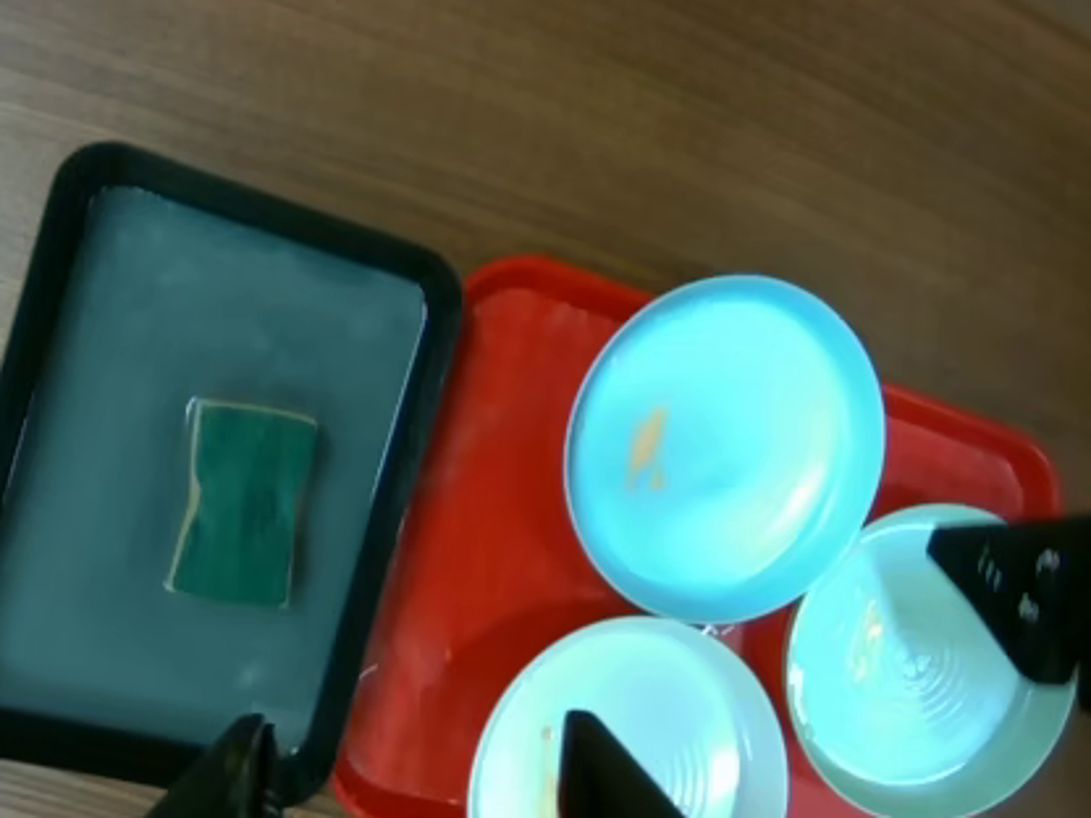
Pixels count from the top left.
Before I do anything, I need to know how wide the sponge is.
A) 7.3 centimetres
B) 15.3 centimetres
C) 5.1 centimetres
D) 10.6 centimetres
C
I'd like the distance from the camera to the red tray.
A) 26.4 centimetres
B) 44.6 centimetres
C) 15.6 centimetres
B
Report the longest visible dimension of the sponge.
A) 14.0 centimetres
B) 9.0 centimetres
B
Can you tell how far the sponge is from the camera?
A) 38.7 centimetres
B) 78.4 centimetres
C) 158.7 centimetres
A
